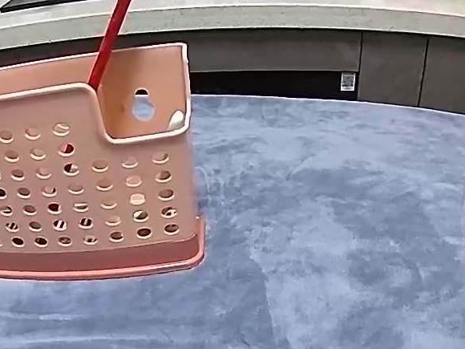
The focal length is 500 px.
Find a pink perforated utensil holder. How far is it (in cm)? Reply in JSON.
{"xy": [62, 179], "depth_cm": 30.7}
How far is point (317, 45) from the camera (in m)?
0.765
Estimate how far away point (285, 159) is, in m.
0.447
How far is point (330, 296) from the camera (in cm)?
31.7
